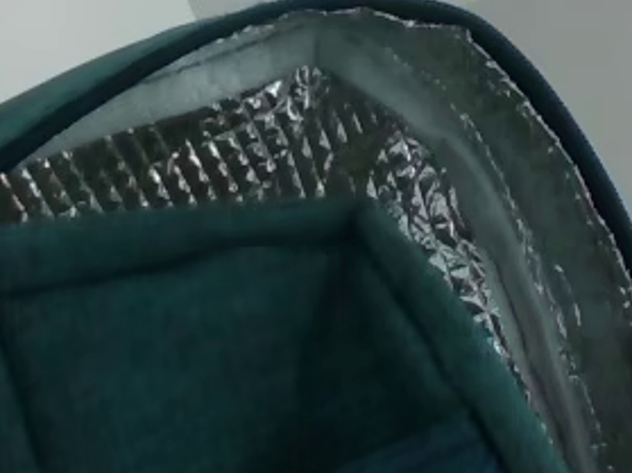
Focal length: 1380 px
(1) Would you say the point at (624, 127) lies more than 300 cm from where the camera is? Reply YES or NO.
Solution: NO
(2) Camera distance of the point at (161, 12)?
Solution: about 77.9 cm
(3) Which one is closer up, the point at (601, 123) or the point at (12, 10)?
Solution: the point at (12, 10)
(4) Between the point at (12, 10) and the point at (601, 123), what's the distance?
Solution: about 95.0 cm
